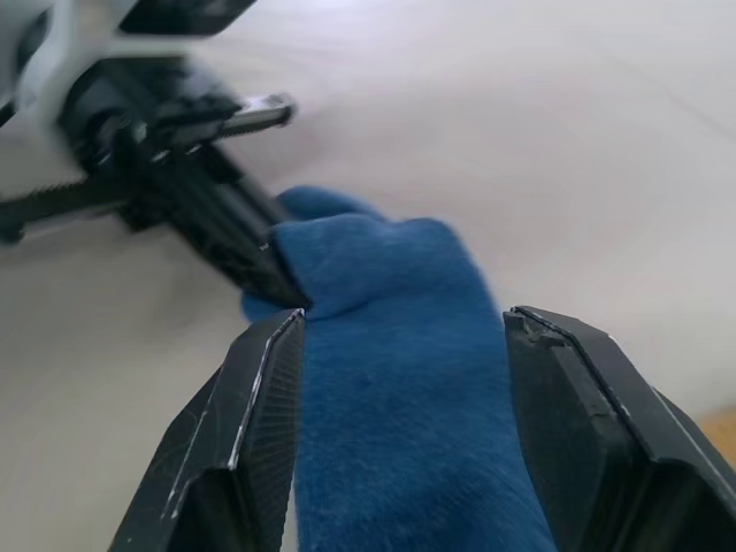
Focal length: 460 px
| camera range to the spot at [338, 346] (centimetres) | 15.1 |
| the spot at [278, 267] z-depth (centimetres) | 15.5 |
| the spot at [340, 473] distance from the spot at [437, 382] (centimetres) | 4.1 |
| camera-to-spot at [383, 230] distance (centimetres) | 16.9 |
